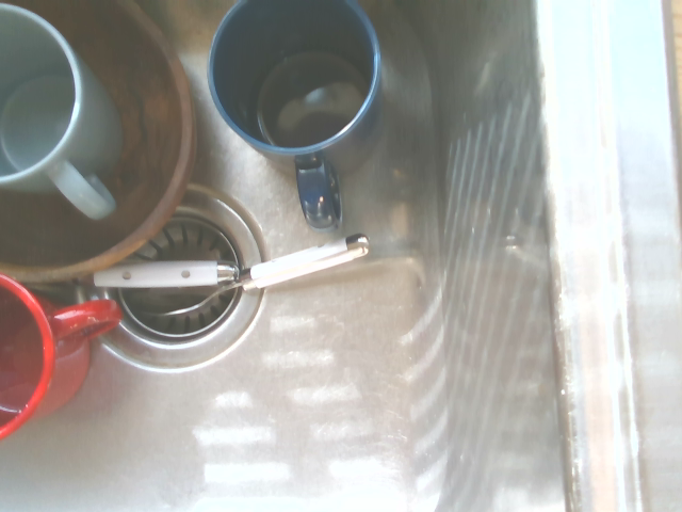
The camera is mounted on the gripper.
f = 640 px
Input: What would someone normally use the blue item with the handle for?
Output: It is a mug, normally used for drinking hot drinks such as coffee or tea.
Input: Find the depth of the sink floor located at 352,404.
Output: 40.2 cm
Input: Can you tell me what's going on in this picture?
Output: A metal sink seen from above holds a grey mug in a brown bowl, a blue mug, a red mug and white-handled cutlery lying over the drain, with sunlight falling across the basin.
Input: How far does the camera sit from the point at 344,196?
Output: 41.2 cm
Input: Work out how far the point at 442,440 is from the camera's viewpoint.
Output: 40.0 cm
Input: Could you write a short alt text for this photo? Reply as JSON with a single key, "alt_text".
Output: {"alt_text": "Mugs, a brown bowl and white-handled cutlery in a sunlit metal sink"}
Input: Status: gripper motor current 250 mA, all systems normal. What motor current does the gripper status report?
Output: The gripper motor current is reported as 250 mA.
